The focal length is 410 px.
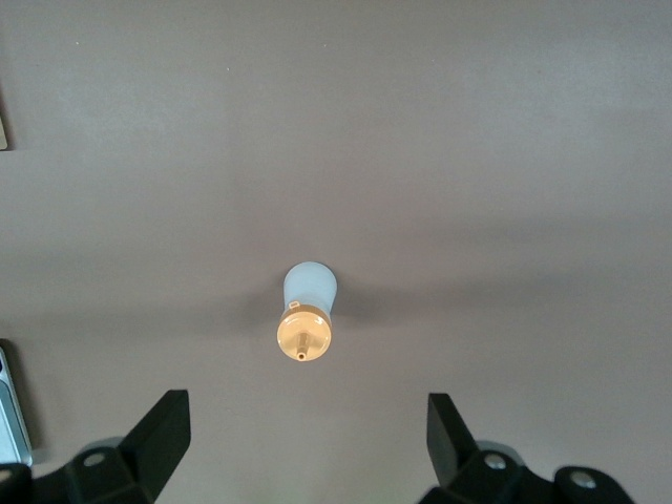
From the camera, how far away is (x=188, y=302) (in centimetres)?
55.0

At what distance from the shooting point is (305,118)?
1.631 ft

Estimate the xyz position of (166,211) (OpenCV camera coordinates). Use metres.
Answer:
(-0.221, -0.054, 0.521)

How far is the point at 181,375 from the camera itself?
1.890 ft

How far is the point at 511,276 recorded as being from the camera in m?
0.553

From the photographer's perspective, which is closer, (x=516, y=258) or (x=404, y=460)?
(x=516, y=258)

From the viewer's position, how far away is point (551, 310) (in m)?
0.567

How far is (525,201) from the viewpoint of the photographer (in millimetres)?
529

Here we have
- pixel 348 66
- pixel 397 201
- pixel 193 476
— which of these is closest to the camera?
pixel 348 66

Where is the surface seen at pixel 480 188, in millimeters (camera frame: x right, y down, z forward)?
(183, -84, 523)

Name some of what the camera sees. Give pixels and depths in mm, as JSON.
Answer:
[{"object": "bottle", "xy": [308, 309], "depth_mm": 402}]

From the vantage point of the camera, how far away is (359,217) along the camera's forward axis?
0.528 meters

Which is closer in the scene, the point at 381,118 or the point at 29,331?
the point at 381,118

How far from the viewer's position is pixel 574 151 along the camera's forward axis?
0.515 meters

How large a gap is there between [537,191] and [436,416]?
473mm

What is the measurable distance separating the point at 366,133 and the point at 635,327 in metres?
0.472

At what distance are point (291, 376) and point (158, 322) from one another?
19.9cm

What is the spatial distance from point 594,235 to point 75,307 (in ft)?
2.330
